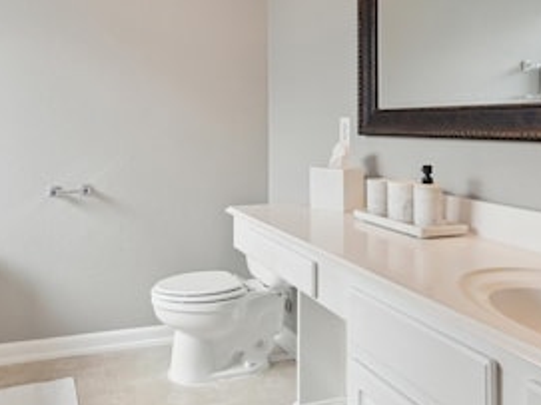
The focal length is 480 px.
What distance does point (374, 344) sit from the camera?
1184 mm

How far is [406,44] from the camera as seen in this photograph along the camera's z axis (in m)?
1.75

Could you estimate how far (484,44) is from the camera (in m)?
1.49

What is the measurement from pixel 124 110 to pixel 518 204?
176 centimetres

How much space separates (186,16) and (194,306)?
1.49 metres

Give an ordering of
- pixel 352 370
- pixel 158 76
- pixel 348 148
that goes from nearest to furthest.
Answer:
pixel 352 370, pixel 348 148, pixel 158 76

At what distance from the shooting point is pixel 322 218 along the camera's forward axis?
188 cm

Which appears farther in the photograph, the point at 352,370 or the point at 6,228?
the point at 6,228

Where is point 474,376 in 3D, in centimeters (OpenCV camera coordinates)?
(32, 28, 94)

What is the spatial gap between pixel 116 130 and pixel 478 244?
170 cm

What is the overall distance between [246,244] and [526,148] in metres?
1.01

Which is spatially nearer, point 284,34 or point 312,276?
point 312,276

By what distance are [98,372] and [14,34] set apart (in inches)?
66.0

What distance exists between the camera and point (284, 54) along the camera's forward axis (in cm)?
252

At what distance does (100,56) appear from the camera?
2281mm

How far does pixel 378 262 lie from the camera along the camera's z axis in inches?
48.8

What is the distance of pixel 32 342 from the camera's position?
2.35 m

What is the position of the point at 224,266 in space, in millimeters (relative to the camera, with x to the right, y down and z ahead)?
(-285, 332, 2743)

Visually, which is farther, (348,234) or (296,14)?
(296,14)

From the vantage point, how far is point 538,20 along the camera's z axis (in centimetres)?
133

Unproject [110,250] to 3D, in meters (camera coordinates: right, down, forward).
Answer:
(-0.85, 0.24, 2.46)

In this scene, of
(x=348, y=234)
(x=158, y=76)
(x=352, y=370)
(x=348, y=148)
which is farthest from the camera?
(x=158, y=76)

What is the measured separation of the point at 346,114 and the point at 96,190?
1.28 metres
